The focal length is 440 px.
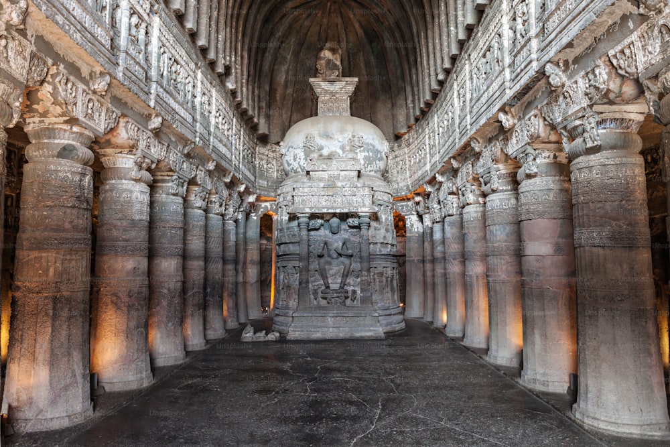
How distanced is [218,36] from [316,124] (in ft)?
12.5

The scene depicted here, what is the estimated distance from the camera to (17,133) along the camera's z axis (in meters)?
7.61

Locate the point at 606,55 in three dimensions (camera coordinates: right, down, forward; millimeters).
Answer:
(3129, -1934, 5059)

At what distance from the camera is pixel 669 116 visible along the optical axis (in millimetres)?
4238

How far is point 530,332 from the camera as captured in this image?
714 centimetres

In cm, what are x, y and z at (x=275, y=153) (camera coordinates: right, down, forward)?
(-240, -285, 1775)

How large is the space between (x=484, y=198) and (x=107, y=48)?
8012mm

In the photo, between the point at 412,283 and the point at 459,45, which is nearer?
the point at 459,45

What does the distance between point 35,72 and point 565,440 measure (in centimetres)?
741

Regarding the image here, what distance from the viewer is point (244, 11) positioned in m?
14.0

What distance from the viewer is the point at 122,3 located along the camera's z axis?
7.02 meters

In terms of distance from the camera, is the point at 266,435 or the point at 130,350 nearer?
the point at 266,435

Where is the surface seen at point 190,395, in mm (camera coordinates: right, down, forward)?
(-2271, 2708, 6891)

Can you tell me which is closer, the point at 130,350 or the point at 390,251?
the point at 130,350

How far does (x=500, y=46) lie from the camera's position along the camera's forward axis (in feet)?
26.5

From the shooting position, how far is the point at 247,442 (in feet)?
16.8

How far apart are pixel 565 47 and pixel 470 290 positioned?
20.5 feet

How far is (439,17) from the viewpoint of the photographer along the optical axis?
1234cm

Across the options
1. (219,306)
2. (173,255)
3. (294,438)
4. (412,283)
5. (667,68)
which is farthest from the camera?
(412,283)

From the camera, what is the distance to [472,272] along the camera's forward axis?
1039 centimetres

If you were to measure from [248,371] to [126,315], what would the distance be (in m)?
2.42

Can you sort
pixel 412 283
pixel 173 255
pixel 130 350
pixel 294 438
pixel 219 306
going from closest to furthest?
pixel 294 438, pixel 130 350, pixel 173 255, pixel 219 306, pixel 412 283

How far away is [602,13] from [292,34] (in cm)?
1593
